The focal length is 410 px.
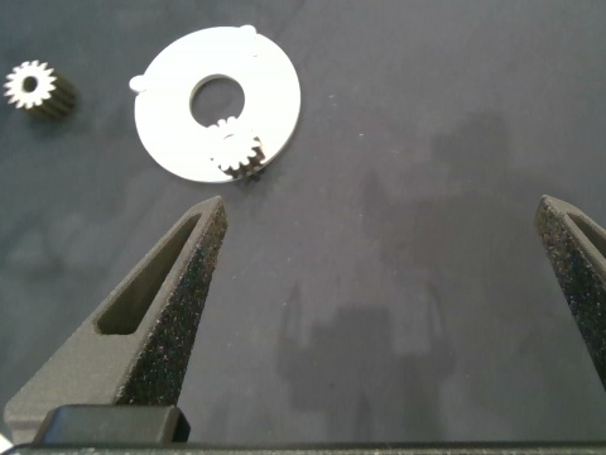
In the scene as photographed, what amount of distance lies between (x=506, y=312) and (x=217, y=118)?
0.928 ft

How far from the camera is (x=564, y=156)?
30.9 centimetres

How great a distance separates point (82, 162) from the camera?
0.370 metres

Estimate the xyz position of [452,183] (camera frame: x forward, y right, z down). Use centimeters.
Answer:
(31.8, 12.0, -3.5)

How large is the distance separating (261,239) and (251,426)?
0.140 meters

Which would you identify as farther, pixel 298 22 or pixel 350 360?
pixel 298 22

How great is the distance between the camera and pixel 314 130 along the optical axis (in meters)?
0.344

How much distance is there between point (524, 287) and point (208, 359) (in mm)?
246

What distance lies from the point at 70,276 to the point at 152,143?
0.127m

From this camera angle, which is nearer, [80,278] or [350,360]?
[350,360]

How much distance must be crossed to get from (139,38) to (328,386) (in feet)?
1.129

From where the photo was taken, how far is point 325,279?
0.319 metres

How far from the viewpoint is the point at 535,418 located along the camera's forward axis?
27.7cm

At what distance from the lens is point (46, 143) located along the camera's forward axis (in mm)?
379

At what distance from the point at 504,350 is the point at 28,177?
1.362ft

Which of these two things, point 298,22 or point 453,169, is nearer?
point 453,169

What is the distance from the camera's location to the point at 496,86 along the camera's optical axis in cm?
32.8

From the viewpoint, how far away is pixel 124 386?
7.1cm

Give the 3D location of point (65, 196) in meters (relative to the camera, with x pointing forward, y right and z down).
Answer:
(0.366, -0.200, -0.026)

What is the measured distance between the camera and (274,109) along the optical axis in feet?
1.139

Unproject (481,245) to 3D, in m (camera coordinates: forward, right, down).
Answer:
(0.305, 0.139, 0.014)
